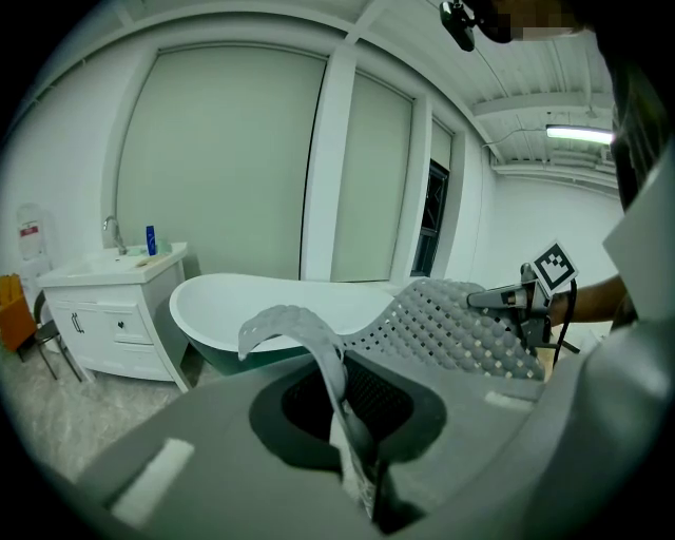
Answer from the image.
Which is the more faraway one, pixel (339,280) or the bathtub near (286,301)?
pixel (339,280)

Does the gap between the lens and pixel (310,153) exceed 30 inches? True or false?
True.

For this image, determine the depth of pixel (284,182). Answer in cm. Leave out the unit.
97.0

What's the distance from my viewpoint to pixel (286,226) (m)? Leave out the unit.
1.072

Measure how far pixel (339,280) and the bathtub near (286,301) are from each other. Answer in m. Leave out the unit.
0.547

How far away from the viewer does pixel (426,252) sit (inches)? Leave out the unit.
73.5

